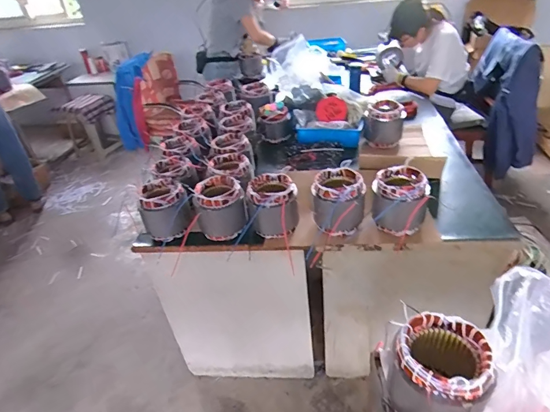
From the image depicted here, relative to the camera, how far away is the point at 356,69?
2050mm

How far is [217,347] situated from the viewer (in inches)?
60.13

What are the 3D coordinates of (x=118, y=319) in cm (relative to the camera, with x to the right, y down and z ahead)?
(-85.6, 62.3, 207.8)

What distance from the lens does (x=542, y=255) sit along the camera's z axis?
150.6cm

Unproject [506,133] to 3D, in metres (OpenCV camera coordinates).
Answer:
(1.536, -0.480, 2.523)

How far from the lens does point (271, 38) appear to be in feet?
8.38

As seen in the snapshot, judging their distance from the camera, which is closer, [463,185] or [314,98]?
[463,185]

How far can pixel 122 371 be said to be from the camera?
6.055 feet

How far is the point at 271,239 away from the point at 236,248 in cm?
11.9

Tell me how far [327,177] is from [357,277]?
37.1 cm

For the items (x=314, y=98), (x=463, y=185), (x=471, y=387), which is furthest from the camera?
(x=314, y=98)

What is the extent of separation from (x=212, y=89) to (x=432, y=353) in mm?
1830

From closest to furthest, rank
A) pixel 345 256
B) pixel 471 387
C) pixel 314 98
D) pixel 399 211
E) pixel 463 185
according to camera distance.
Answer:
pixel 471 387 → pixel 399 211 → pixel 345 256 → pixel 463 185 → pixel 314 98

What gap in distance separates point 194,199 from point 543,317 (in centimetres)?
92.5

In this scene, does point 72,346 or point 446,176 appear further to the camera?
point 72,346

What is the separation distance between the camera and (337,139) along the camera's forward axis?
1.71 meters

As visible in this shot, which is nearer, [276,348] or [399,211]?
[399,211]

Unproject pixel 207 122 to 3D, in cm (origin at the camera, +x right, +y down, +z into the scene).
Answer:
(-30.2, -37.7, 170.8)

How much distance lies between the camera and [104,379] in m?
1.82

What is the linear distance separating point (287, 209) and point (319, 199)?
101 millimetres

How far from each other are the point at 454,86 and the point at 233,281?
2001mm

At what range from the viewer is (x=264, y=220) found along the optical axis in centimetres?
120.0

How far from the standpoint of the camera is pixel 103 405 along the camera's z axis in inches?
67.14
